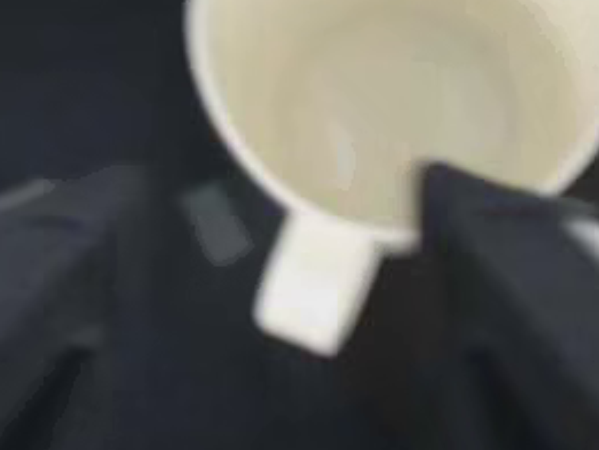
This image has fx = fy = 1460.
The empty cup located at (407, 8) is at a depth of 34.8 cm.
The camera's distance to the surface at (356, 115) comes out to 34.6 cm.
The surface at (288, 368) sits 33.8 cm from the camera.
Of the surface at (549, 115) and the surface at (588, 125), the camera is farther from the surface at (549, 115).
